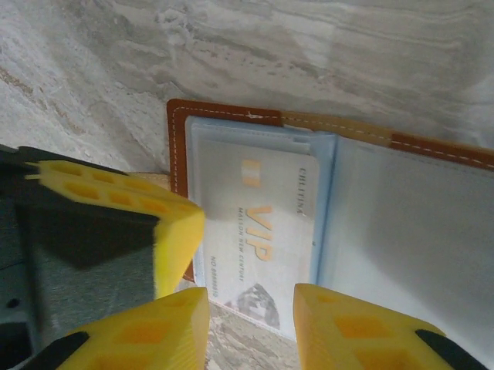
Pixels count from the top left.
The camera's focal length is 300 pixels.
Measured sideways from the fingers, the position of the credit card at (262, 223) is 0.5cm to the right.
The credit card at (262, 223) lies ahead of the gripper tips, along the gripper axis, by 3.6cm.
